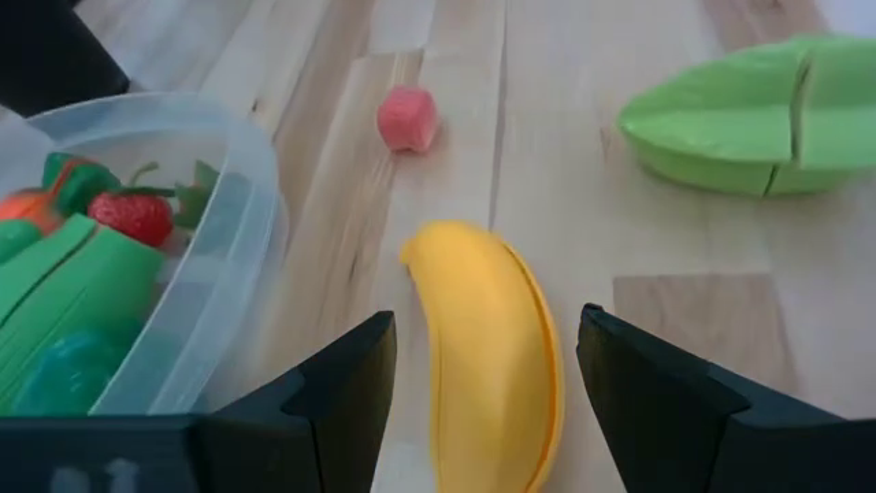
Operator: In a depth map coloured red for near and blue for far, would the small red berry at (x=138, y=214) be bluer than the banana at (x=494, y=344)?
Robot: yes
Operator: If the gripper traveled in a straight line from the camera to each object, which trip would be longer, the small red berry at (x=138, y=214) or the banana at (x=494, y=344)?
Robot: the small red berry
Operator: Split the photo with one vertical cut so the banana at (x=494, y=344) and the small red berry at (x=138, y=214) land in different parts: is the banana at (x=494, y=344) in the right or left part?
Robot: right
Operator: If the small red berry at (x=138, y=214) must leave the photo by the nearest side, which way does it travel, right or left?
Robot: left
